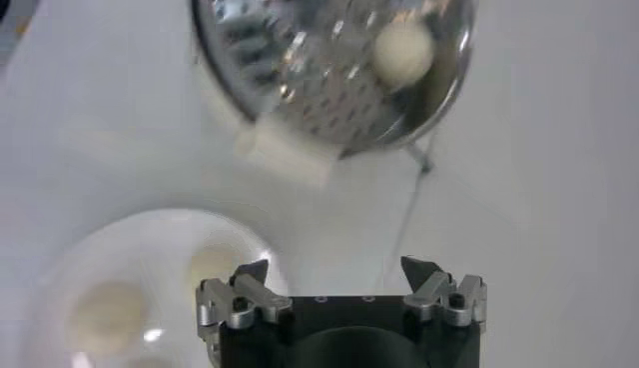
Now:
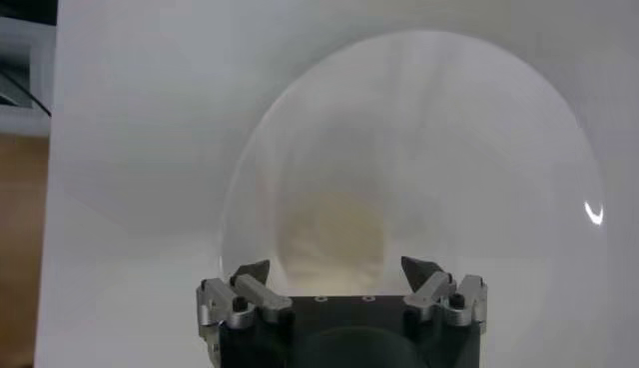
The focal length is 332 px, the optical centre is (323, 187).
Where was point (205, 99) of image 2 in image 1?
[48, 213]
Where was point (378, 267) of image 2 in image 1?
[140, 335]
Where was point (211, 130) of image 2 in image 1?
[45, 233]
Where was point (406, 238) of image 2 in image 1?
[165, 320]
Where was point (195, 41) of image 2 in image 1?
[53, 178]
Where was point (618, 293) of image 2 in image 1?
out of view
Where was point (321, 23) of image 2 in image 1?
[144, 183]
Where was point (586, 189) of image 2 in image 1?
hidden
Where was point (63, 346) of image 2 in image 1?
out of view
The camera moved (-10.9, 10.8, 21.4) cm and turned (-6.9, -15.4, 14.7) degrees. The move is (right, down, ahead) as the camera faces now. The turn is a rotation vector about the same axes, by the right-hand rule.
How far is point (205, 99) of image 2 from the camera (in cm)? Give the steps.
Match in image 1: (48, 213)
Lens distortion: small
Corrected for the turn = (48, 213) rotated by (6.9, 15.4, -14.7) degrees = (183, 220)
Parallax in y = 220 − 99 = 121 px
Pixels from centre = 220 − 187 = 33 px
Depth = (focal length × move down − pixels from centre × move ahead) / parallax = (332 × 10.8 − 33 × 21.4) / 121 = (3585.6 − 706.2) / 121 = 2879.4 / 121 = 23.8 cm
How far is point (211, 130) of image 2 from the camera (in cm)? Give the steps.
Match in image 1: (45, 233)
Lens distortion: small
Corrected for the turn = (45, 233) rotated by (6.9, 15.4, -14.7) degrees = (186, 236)
Parallax in y = 236 − 130 = 106 px
Pixels from centre = 236 − 187 = 49 px
Depth = (focal length × move down − pixels from centre × move ahead) / parallax = (332 × 10.8 − 49 × 21.4) / 106 = (3585.6 − 1048.6) / 106 = 2537 / 106 = 23.9 cm
